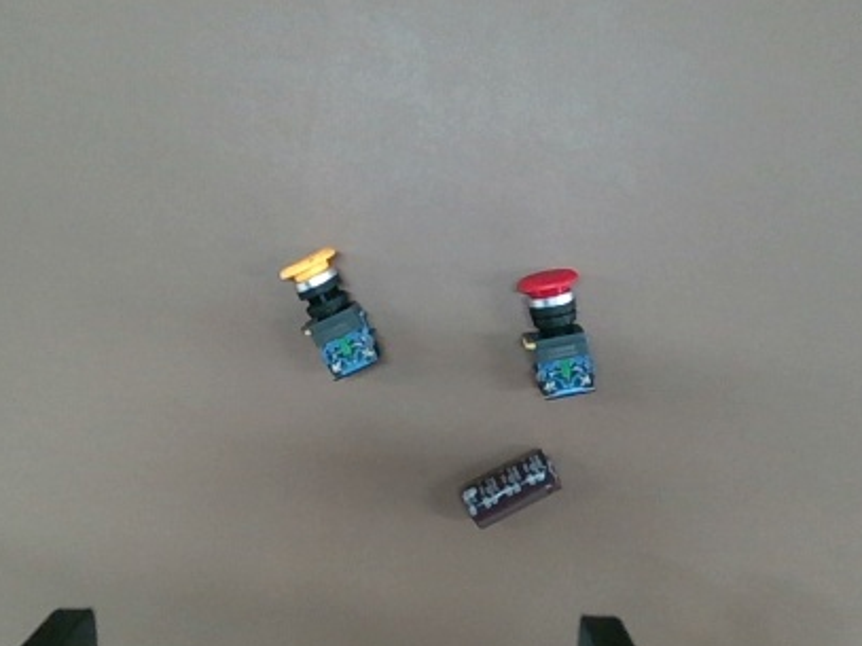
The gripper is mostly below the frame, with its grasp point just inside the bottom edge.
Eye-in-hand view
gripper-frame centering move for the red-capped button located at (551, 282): 110 mm to the right, then 53 mm up.
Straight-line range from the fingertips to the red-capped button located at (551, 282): 380 mm.
